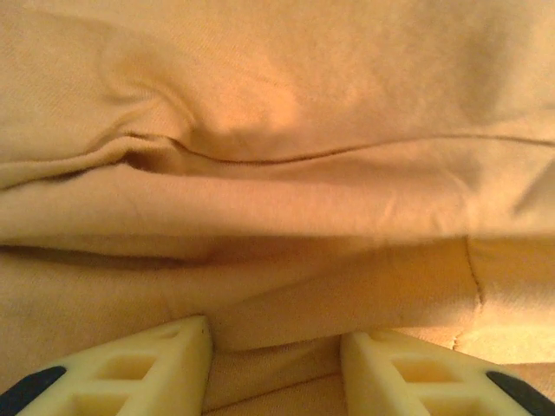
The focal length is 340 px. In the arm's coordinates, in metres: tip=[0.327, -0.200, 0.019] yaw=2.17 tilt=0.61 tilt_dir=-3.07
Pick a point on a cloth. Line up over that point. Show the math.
Cloth: pixel (303, 173)
Where the gripper would land: (274, 335)
Offset right in the image ≈ 0.006 m
Offset up in the image ≈ 0.044 m
Image right, in the arm's axes = (cos(yaw), sin(yaw)) = (cos(2.17), sin(2.17)) = (-0.564, 0.826)
Image up, in the arm's axes = (-sin(yaw), cos(yaw)) = (-0.826, -0.564)
Move = offset right × image right + offset up × image up = 0.006 × (-0.564, 0.826) + 0.044 × (-0.826, -0.564) = (-0.040, -0.020) m
Goal = tip + move = (0.327, -0.200) + (-0.040, -0.020) = (0.287, -0.220) m
Length of the move = √((-0.040)² + (-0.020)²) = 0.045 m
Lined up before the move (within 0.02 m)? 0.045 ≥ 0.02, so no
